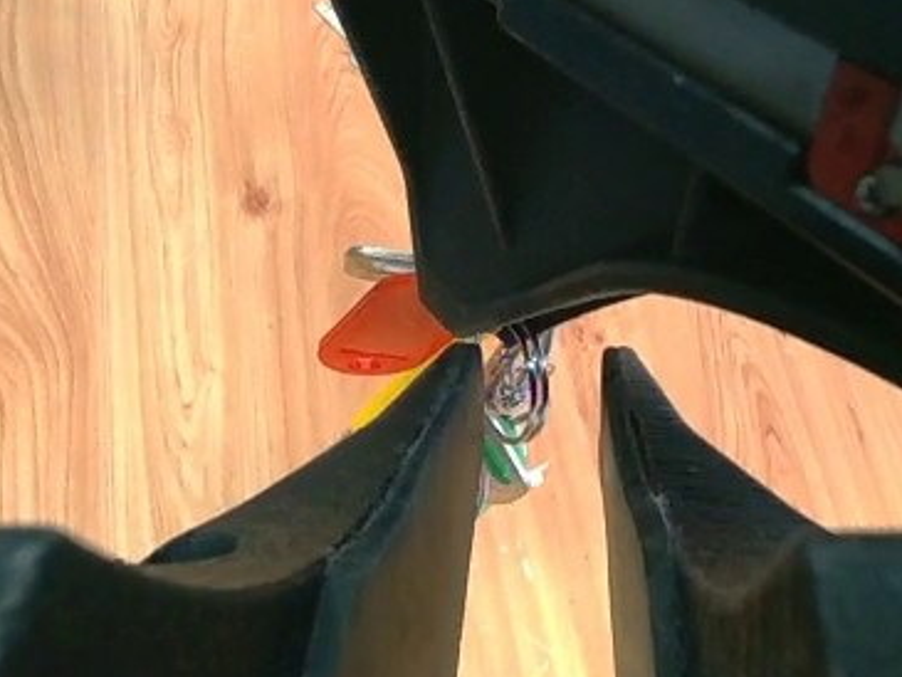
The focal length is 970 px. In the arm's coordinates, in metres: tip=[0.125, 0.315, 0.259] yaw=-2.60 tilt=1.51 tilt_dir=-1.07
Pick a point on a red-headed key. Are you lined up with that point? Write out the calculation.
Red-headed key: at (386, 334)
Spot straight below the gripper: (539, 369)
Error right in the picture ≈ -0.013 m
Error up in the picture ≈ 0.021 m
Picture right, in the arm's axes = (cos(yaw), sin(yaw)) = (cos(-2.60), sin(-2.60)) = (-0.857, -0.516)
Picture up, in the arm's axes = (-sin(yaw), cos(yaw)) = (0.516, -0.857)
Move = error right × picture right + error up × picture up = -0.013 × (-0.857, -0.516) + 0.021 × (0.516, -0.857) = (0.022, -0.011) m
Target = tip + move = (0.125, 0.315) + (0.022, -0.011) = (0.147, 0.304) m
Distance to move = √(0.022² + (-0.011)²) = 0.025 m
Lined up (within 0.02 m)? 0.025 ≥ 0.02, so no
